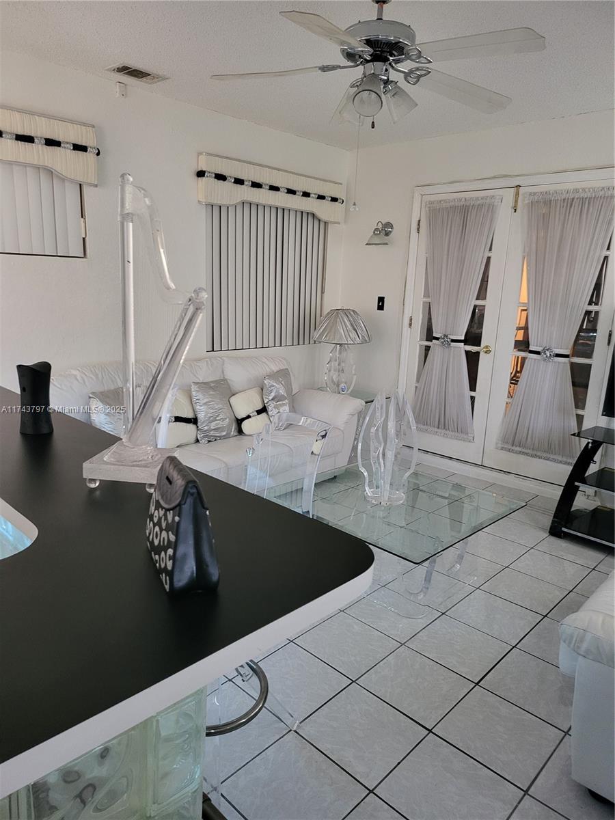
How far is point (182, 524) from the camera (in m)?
1.018
